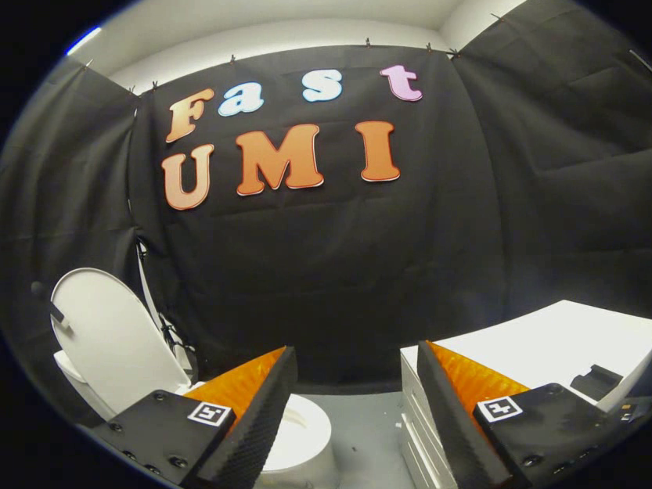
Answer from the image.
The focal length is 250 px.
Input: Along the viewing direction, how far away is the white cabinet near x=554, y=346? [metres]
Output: 0.358 metres
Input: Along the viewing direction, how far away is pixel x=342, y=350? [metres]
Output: 1.299 metres
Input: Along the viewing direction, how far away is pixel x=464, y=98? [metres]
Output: 1.040 metres
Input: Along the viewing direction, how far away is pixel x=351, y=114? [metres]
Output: 1.092 metres
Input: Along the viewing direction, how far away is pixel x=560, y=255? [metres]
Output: 0.784 metres
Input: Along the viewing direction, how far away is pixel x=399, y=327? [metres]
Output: 1.239 metres
